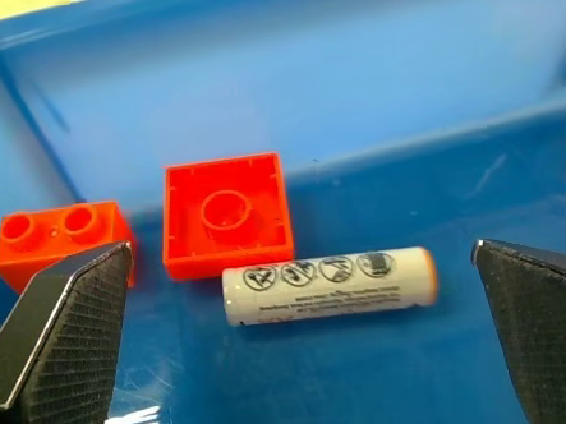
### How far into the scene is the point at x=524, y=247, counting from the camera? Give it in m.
0.094 metres

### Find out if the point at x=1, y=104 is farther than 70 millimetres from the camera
yes

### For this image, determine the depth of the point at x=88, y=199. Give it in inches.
5.7 inches

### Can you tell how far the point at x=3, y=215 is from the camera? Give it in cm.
14.0 centimetres

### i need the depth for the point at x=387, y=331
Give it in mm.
134 millimetres

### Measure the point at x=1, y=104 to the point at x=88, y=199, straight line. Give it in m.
0.037 metres

